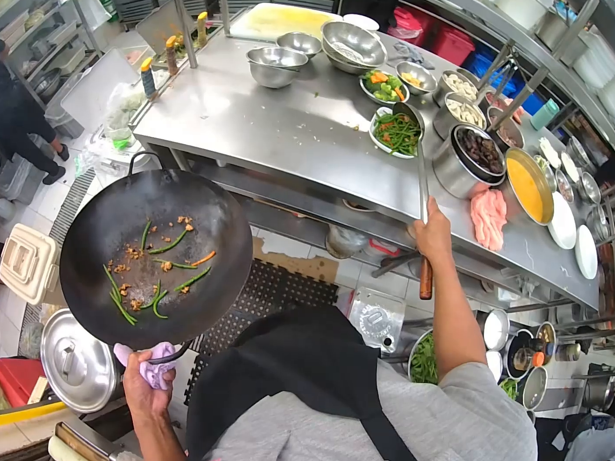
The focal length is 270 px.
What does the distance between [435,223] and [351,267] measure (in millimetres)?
973

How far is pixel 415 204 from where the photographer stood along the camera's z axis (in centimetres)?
65.2

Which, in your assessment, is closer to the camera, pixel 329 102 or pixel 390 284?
pixel 329 102

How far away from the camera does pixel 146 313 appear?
0.470 m

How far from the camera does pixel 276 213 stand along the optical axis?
1248 mm

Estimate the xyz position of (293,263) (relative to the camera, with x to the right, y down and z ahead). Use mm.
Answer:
(-70, 169, 1372)

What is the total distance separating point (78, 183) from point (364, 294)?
1937 millimetres

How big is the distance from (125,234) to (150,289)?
0.171 metres

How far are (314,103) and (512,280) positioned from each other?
3.599 ft

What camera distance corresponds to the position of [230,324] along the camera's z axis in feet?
4.086

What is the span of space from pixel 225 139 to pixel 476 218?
69.5cm

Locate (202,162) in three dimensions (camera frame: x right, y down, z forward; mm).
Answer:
(-391, -259, 933)

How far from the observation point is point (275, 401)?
25.8 centimetres

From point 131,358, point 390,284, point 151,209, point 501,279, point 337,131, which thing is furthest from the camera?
point 390,284

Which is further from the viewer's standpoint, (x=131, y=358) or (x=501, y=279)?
(x=501, y=279)

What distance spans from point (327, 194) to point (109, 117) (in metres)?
0.913

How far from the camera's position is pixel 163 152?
0.810m

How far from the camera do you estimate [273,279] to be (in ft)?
4.392

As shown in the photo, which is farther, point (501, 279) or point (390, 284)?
point (390, 284)

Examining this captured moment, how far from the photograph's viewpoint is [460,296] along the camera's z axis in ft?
1.335

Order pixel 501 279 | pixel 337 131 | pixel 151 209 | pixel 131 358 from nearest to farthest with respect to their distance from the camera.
pixel 131 358, pixel 151 209, pixel 337 131, pixel 501 279

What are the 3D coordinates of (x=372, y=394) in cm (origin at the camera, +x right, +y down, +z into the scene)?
(6.5, 15.8, 22.1)

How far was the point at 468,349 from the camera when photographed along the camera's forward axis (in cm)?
35.2
